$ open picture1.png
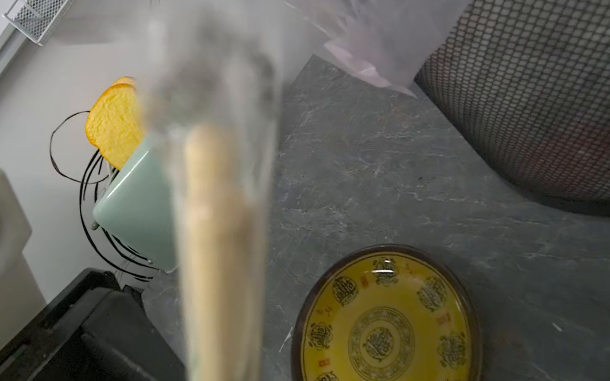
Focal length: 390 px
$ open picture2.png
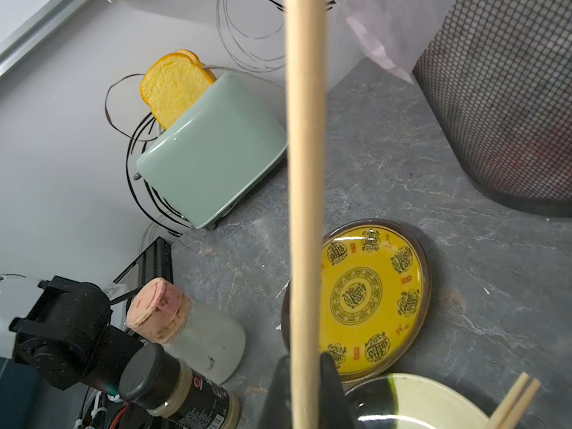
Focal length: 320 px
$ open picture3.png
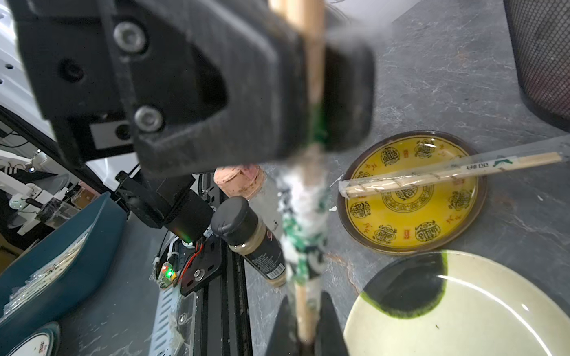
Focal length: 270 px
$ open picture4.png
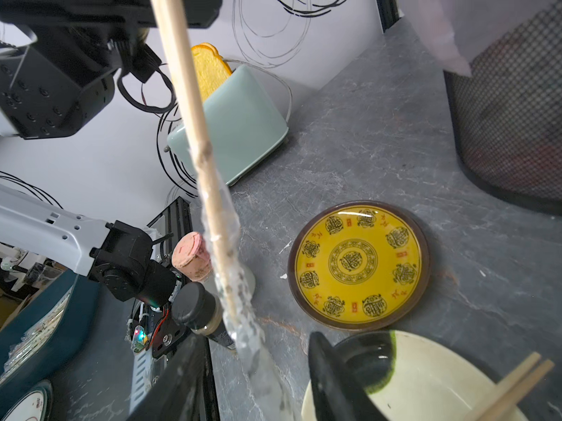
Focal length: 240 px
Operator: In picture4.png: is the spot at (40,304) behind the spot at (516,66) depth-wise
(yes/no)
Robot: Yes
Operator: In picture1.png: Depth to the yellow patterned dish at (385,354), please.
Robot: 31.4 centimetres
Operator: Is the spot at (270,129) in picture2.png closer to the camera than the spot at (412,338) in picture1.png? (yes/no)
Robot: No
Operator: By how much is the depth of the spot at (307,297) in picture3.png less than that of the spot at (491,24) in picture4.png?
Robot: 7.5 centimetres
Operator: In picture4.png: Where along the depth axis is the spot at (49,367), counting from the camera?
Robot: 41.9 centimetres
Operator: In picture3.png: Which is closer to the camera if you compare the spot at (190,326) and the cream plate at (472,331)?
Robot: The cream plate at (472,331)
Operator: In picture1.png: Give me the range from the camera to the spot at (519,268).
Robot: 29.8 centimetres
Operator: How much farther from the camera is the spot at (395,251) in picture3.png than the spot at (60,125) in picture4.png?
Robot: 7.3 centimetres
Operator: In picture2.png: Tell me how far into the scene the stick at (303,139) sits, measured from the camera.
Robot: 4.5 centimetres
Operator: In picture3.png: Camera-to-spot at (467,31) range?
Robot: 40.7 centimetres
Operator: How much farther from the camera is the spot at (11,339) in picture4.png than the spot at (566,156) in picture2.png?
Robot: 35.3 centimetres
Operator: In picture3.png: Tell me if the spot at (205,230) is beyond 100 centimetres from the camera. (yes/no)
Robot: No
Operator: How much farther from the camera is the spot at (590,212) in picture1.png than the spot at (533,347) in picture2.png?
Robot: 8.6 centimetres
